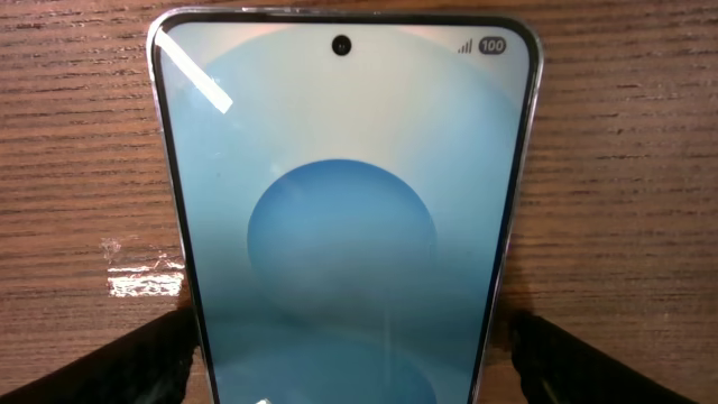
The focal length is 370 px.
My hand camera: how far up or down to the phone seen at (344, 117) from my aim? Use mm.
The gripper's vertical error to the phone, expressed in its own frame, is 56mm up.
How far across, left or right, is the phone from the jaws? Use mm.
The arm's lateral step to align the jaws with the phone is 2mm to the left.
